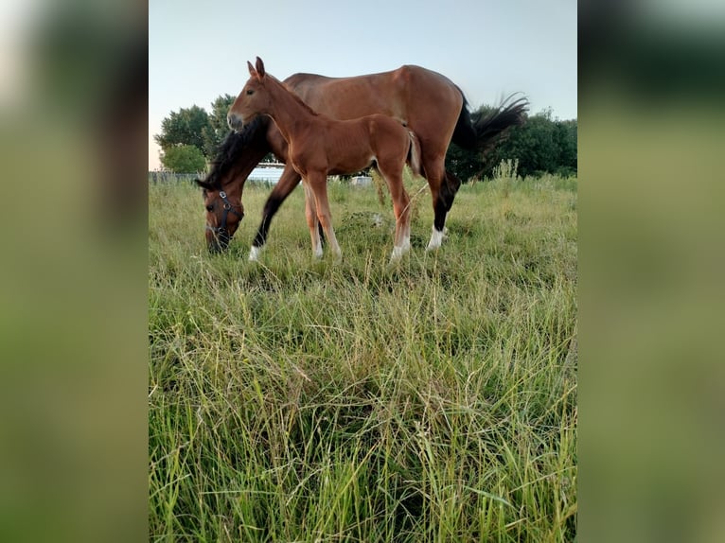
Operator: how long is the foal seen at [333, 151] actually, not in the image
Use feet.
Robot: Approximately 5.1 feet
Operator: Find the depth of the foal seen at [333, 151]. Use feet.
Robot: Approximately 12.2 feet
